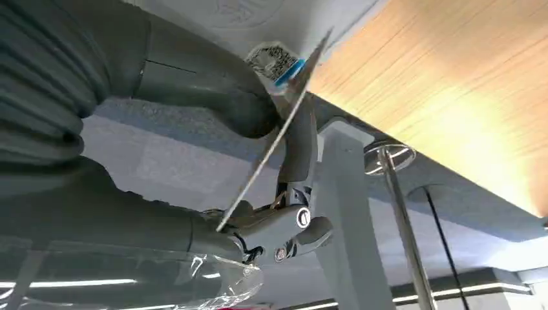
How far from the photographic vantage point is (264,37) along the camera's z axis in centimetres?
13.4

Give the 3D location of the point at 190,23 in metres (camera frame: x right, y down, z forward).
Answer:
(-0.039, -0.063, 0.130)

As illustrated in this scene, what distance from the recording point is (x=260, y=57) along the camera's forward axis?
0.472 feet

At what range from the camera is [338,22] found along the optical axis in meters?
0.128

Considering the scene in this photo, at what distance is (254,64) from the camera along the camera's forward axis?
5.78 inches

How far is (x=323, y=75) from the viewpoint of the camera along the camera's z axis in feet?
0.599

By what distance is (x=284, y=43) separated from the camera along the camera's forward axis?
0.449ft

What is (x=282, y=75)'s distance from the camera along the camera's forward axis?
5.99 inches

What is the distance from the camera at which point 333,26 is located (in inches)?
5.08

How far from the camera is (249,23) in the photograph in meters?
0.129
